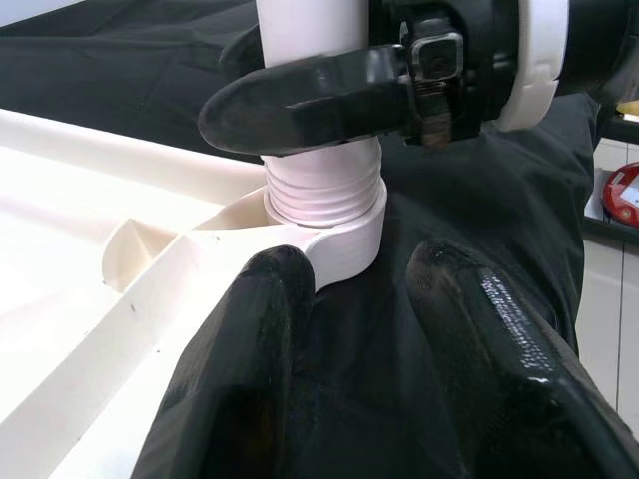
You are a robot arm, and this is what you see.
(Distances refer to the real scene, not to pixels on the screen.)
Please estimate how far point <536, 163> lies from point <469, 321>. Tell me briefly. It's about 19.4 centimeters.
Please estimate how far point <240, 343> lies from point <233, 300>. Tell me briefly. It's about 1.0 centimeters.
Please estimate how far point <618, 78> lies from point <545, 199>. Tell me briefly. It's about 10.5 centimeters.
Compared with point <233, 300>, is point <476, 118> closer to the camera? Yes or no? no
What's the distance from my viewpoint to point <240, 343>? Tell me briefly. It's about 6.0 centimeters away.
depth of point <618, 78>
Tell me briefly. Its depth is about 11.3 centimeters.
what is distance of point <536, 163> to the camera
Tell me briefly. Approximately 22.5 centimeters.
